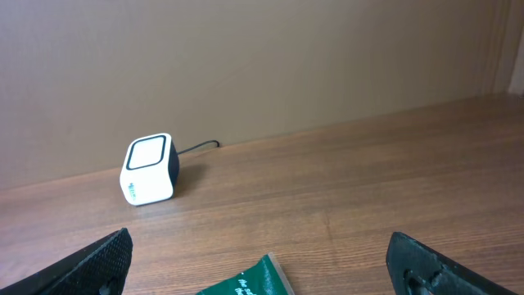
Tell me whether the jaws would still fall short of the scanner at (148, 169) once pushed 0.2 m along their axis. Yep
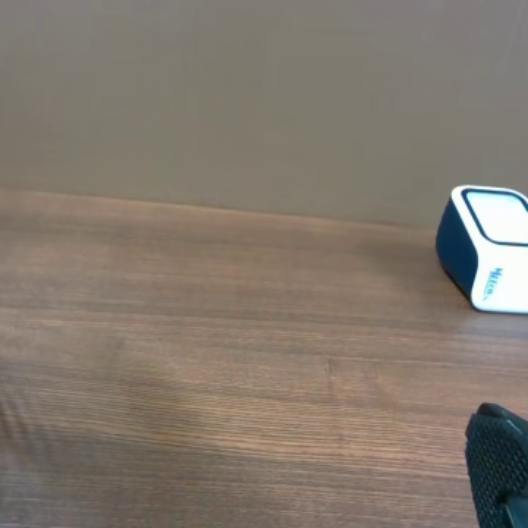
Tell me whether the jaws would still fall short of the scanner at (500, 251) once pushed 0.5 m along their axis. Nope
